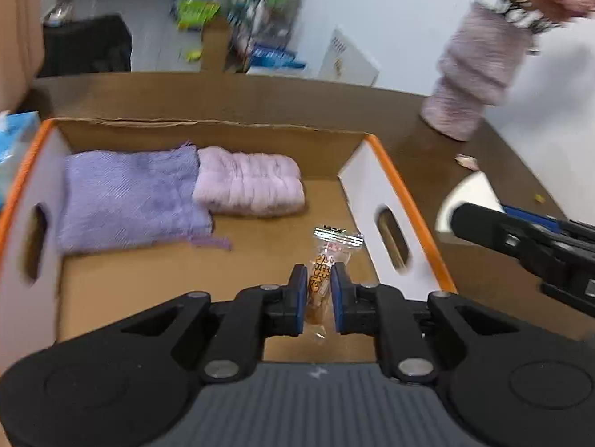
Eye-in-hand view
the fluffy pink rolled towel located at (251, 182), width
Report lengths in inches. 2.3 in
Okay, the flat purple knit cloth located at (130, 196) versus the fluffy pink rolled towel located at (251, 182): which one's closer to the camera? the flat purple knit cloth
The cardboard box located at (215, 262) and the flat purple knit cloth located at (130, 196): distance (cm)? 9.1 cm
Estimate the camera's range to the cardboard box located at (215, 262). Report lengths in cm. 26.2 cm
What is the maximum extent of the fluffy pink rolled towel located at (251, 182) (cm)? 9.7 cm
